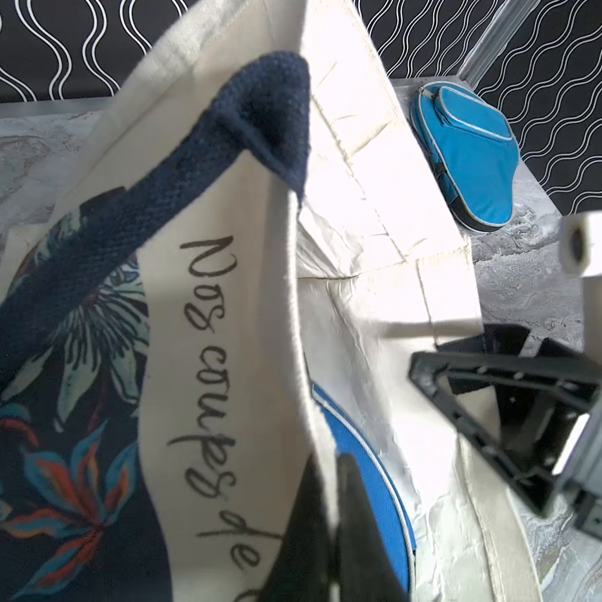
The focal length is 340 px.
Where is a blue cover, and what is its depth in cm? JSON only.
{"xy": [462, 130], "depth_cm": 54.4}
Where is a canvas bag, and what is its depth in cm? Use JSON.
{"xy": [352, 243], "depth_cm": 23.2}
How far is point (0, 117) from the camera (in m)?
0.319
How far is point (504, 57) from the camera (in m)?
0.675
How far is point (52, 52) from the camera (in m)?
0.338
